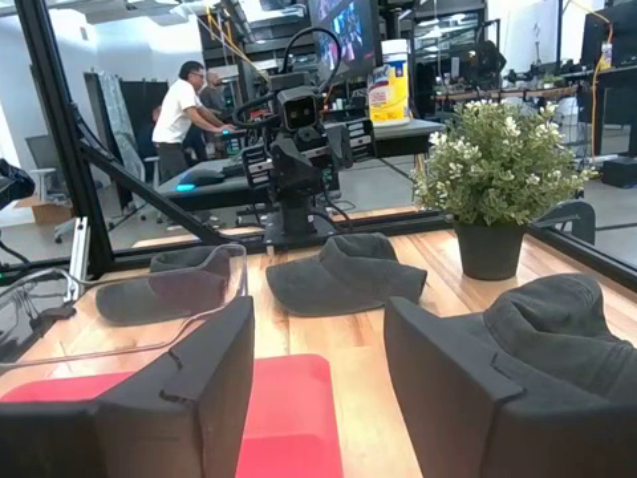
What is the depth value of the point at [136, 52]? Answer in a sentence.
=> Its depth is about 185.8 inches.
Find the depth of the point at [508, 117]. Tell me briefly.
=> Roughly 19.6 inches.
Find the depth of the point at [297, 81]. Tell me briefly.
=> Around 24.6 inches.
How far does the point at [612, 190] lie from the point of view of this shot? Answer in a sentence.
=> The camera is 141.2 inches from the point at [612, 190].
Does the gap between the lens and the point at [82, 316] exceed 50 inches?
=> Nope.
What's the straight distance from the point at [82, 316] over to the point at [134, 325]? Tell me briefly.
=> About 4.0 inches apart.
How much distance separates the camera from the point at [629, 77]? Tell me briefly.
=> About 145.5 inches from the camera.
